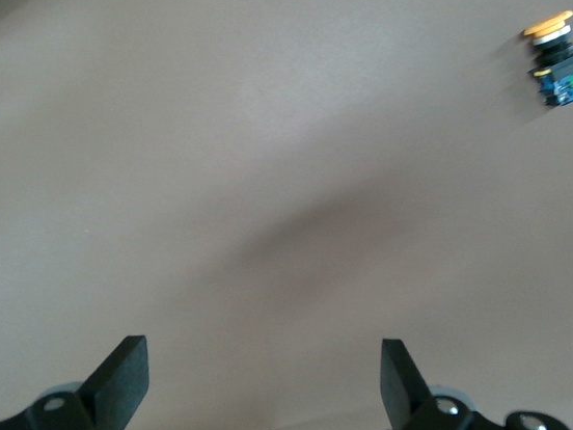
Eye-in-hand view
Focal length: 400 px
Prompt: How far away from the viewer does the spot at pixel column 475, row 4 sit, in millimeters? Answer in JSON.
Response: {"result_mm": 378}

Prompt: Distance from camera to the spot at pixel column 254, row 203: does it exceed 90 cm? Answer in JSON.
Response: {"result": false}

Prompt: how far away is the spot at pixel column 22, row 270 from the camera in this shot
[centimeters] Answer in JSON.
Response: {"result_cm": 48.8}

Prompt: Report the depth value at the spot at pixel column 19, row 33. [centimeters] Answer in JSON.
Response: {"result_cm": 42.1}

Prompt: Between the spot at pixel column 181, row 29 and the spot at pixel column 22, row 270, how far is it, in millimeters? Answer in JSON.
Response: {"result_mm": 342}

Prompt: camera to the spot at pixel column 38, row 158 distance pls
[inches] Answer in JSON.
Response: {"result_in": 17.8}

